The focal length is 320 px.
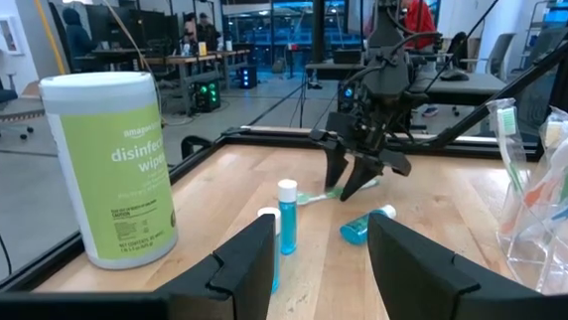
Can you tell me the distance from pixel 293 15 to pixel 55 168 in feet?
13.505

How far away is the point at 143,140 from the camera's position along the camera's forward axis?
0.350 meters

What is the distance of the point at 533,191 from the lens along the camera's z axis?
0.330 m

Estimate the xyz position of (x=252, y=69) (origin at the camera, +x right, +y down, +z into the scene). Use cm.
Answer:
(-54.3, -158.4, 566.2)

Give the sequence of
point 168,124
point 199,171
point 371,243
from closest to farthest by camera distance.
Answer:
point 371,243, point 199,171, point 168,124

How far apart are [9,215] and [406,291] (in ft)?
9.508

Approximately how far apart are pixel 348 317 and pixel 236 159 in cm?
48.6

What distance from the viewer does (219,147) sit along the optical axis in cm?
80.8

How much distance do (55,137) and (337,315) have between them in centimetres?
34.0

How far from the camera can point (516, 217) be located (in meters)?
0.383

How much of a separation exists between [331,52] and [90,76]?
127.8cm

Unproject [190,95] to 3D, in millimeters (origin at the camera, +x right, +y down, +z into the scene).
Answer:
(-1402, -957, 4860)

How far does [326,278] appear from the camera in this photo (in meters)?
0.364

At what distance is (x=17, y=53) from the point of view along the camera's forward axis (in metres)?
4.754

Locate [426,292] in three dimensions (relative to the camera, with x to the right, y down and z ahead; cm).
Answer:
(3.0, 2.8, 6.6)

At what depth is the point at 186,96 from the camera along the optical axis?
4743 mm

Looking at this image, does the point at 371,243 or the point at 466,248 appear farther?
the point at 466,248

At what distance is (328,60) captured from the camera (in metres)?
1.444

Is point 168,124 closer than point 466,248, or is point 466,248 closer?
point 466,248

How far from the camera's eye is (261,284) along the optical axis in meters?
0.080

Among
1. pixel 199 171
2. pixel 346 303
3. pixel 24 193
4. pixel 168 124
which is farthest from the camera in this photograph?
pixel 168 124

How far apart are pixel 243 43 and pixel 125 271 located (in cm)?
568.0
